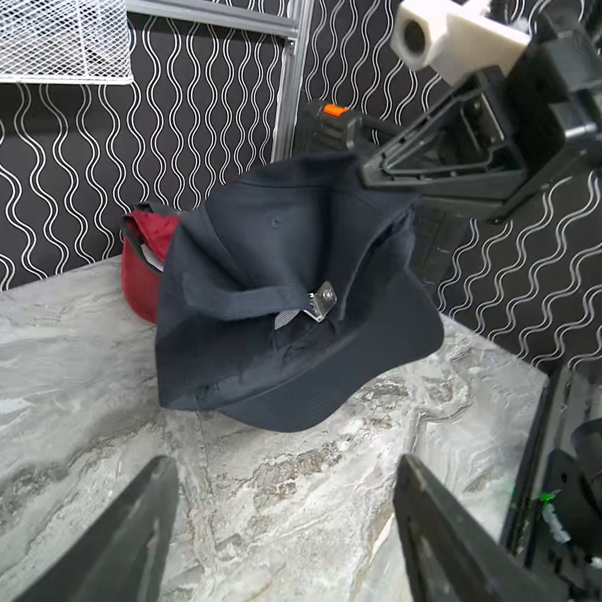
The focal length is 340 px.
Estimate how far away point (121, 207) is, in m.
0.643
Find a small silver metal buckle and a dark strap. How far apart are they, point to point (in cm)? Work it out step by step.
Small silver metal buckle: pixel (322, 299), depth ≈ 22.1 cm
Dark strap: pixel (229, 306), depth ≈ 22.0 cm
Difference in the image plane ≈ 6.1 cm
Depth difference = 22.1 - 22.0 = 0.1 cm
Distance = √(difference in the image plane² + depth difference²) = √(6.1² + 0.1²) = 6.1 cm
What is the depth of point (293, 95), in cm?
81.3
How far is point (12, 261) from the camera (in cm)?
54.6
